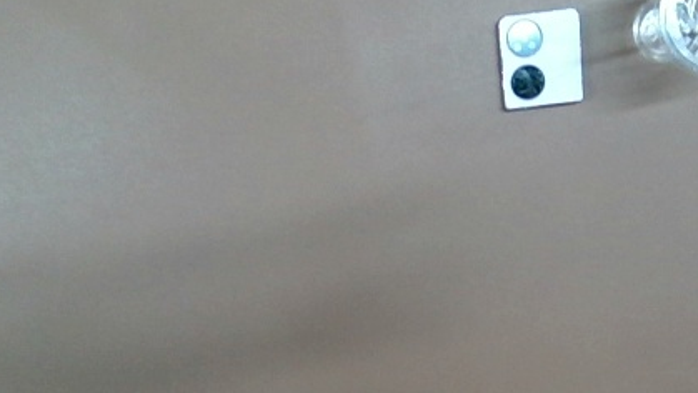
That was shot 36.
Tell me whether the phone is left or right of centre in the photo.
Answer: Right
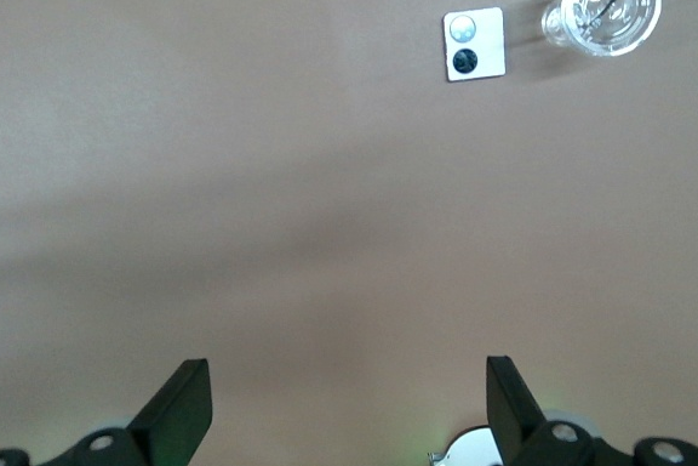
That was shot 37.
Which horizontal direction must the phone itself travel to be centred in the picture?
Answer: Left
